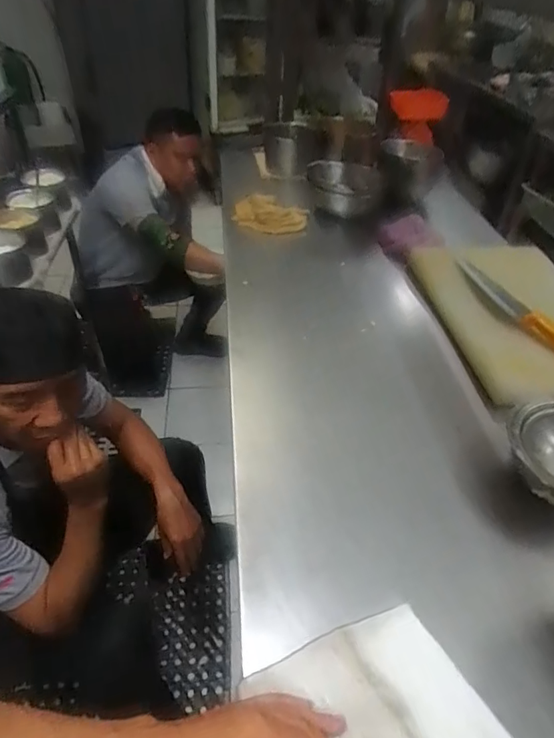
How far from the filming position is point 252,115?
222.2 cm

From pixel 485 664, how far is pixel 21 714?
44.6 cm

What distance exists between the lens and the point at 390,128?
4.841ft

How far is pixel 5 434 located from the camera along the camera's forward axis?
29.21 inches

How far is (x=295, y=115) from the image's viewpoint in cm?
165.2

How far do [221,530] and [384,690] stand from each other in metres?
1.136

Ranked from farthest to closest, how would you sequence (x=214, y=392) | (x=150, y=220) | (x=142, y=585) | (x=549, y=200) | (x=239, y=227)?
(x=549, y=200) → (x=214, y=392) → (x=150, y=220) → (x=142, y=585) → (x=239, y=227)

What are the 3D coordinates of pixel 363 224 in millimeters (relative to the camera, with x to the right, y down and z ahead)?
(232, -387, 1291)

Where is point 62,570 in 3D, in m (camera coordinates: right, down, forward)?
(-0.349, 0.329, 0.784)

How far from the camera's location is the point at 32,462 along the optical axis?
900 mm

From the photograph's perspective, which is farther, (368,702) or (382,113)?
(382,113)

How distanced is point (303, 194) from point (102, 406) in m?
0.788

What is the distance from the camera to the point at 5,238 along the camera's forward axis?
102.8 cm

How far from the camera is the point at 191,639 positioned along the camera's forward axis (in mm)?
1296

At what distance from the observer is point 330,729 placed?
1.451 feet

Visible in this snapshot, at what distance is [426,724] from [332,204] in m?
1.048

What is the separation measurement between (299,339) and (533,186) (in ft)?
5.558

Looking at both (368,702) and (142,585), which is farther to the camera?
(142,585)

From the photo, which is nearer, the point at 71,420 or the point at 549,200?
the point at 71,420

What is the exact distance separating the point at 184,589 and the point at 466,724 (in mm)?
1061

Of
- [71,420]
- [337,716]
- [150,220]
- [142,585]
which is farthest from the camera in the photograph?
[150,220]

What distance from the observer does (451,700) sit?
46.5 centimetres

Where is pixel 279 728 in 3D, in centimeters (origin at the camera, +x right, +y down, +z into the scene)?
(0.2, 29.9, 40.0)
